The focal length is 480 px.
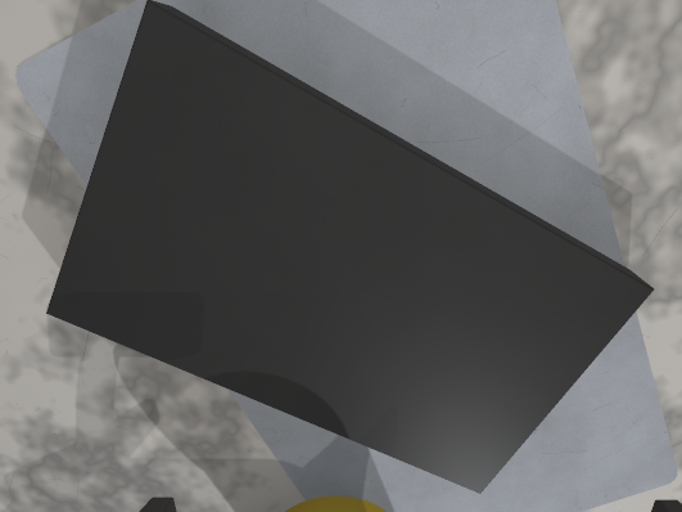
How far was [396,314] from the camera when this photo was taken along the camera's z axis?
0.692 ft

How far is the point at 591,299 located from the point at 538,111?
0.08 metres

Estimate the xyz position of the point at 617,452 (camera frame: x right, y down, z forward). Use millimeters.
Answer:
(159, 112, 262)

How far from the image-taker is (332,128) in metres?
0.18

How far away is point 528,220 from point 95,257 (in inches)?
7.03

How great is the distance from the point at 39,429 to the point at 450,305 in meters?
0.23

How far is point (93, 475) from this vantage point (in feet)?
0.94

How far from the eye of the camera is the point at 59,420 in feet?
0.89

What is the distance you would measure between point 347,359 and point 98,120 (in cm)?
14.6

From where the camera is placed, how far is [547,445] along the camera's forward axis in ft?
0.86

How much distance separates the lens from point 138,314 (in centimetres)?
21.8

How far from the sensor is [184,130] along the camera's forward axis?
18.8 cm

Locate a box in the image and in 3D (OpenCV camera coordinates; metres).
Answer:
[326, 261], at (-0.005, 0.003, 0.204)

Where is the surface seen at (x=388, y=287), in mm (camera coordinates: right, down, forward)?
(21, 14, 206)

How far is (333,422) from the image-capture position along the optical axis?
0.23 metres
